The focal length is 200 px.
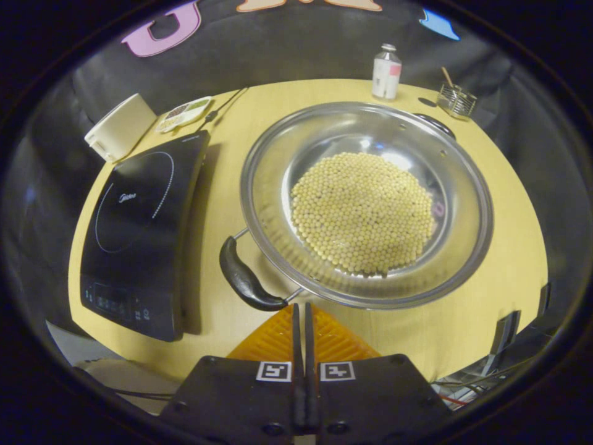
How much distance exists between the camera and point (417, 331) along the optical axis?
0.16 metres

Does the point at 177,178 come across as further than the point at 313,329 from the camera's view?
Yes

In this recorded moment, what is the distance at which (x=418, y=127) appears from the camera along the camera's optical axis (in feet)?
0.68

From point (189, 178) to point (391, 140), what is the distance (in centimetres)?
29.5

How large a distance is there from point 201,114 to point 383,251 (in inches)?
21.84

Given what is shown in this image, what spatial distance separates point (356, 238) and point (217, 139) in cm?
35.0

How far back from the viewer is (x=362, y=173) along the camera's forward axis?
0.26 metres

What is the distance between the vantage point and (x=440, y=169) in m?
0.21

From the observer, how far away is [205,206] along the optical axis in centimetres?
28.4

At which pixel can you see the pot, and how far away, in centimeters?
(367, 203), 23.7 centimeters

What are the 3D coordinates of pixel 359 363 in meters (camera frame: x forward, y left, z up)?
(0.061, -0.026, -0.068)

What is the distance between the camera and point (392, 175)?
0.25 meters

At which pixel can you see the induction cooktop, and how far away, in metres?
(141,228), 0.209 metres

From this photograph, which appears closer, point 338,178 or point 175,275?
point 175,275

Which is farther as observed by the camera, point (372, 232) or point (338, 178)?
point (338, 178)

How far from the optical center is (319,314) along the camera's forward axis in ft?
0.40

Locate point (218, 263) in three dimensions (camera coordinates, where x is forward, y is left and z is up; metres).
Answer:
(0.239, 0.102, -0.060)

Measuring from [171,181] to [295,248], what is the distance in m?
0.21

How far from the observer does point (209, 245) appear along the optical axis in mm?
254
